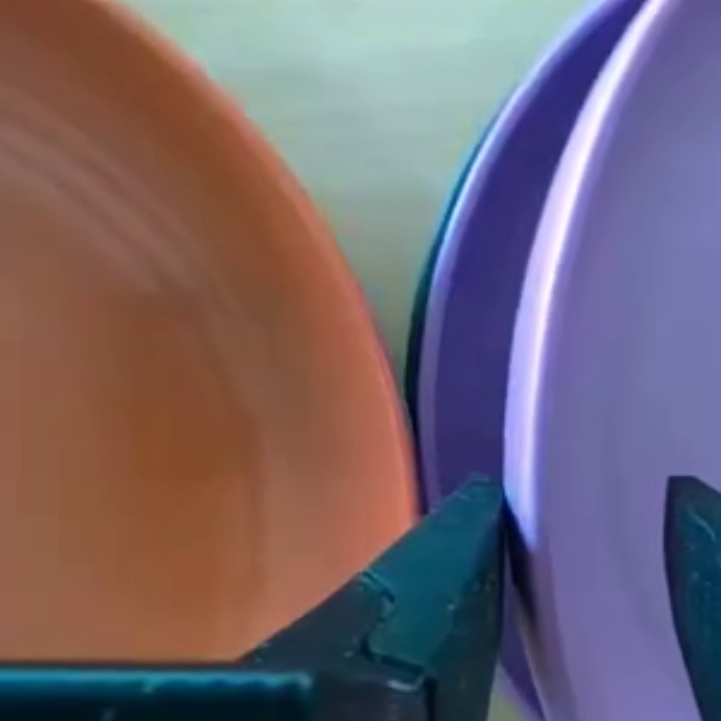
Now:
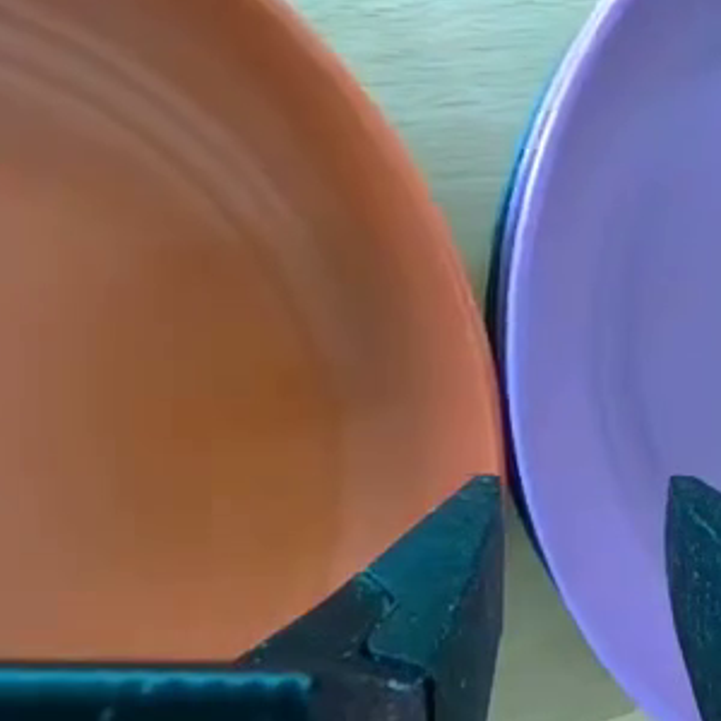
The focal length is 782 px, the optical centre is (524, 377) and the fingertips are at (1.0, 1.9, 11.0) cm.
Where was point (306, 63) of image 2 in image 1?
[224, 129]
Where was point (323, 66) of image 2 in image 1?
[240, 131]
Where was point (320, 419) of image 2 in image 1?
[242, 472]
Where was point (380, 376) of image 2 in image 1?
[300, 429]
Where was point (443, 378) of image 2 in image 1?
[358, 432]
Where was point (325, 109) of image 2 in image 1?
[245, 174]
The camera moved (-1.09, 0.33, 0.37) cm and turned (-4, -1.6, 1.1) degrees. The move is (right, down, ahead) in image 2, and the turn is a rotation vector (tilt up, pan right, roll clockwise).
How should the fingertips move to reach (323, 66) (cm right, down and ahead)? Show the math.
In image 1: (240, 131)
Lens distortion: small
With the camera's turn undone = (240, 131) rotated by (4, 1.6, -1.1) degrees = (253, 78)
Shift in x = 253 - 323 = -70 px
Pixels from centre = 253 - 524 = -271 px
Depth = (focal length × move right - pixels from centre × move ahead) / shift = (782 × (-1.09) - (-271) × 0.37) / (-70) = (-852.38 - (-100.27)) / (-70) = -752.11 / (-70) = 10.7 cm
Right of the camera = (x - centre x) × depth / focal length = (323 - 524) × 10.7 / 782 = -2.8 cm
Down from the camera = (y - centre y) × depth / focal length = (66 - 377) × 10.7 / 782 = -4.3 cm
From the fingertips = (right, down, depth) - fingertips = (-2.8, -4.3, 10.7) - (1.0, 1.9, 11.0) = (-3.8, -6.2, -0.3) cm
Between the fingers? no
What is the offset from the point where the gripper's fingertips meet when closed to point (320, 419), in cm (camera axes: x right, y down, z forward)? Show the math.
In image 1: (242, 472)
Lens distortion: small
With the camera's turn undone = (242, 472) rotated by (4, 1.6, -1.1) degrees = (269, 421)
Shift in x = 269 - 320 = -51 px
Pixels from centre = 269 - 524 = -255 px
Depth = (focal length × move right - pixels from centre × move ahead) / shift = (782 × (-1.09) - (-255) × 0.37) / (-51) = (-852.38 - (-94.35)) / (-51) = -758.03 / (-51) = 14.9 cm
Right of the camera = (x - centre x) × depth / focal length = (320 - 524) × 14.9 / 782 = -3.9 cm
Down from the camera = (y - centre y) × depth / focal length = (419 - 377) × 14.9 / 782 = 0.8 cm
From the fingertips = (right, down, depth) - fingertips = (-3.9, 0.8, 14.9) - (1.0, 1.9, 11.0) = (-4.9, -1.1, 3.9) cm
Between the fingers? no
